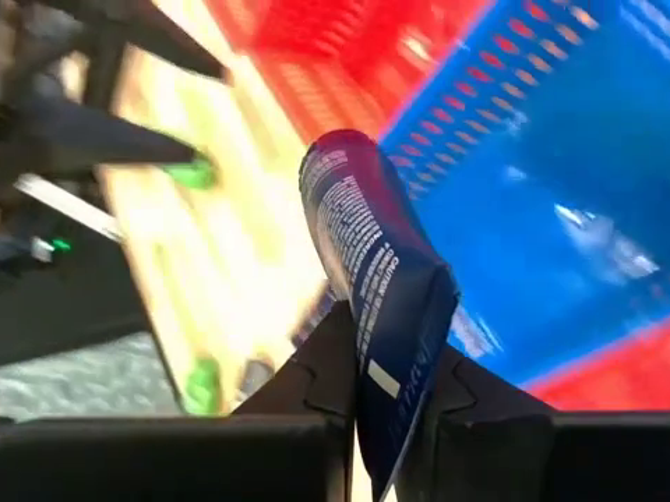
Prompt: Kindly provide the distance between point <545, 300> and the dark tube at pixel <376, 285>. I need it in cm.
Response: 16.1 cm

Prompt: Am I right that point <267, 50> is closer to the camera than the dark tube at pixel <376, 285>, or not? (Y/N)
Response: N

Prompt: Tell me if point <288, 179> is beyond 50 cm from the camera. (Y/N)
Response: N

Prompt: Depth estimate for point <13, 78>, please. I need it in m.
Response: 0.168 m

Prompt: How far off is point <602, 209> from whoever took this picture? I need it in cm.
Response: 18.6 cm

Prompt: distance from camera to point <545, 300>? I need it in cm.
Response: 20.7 cm

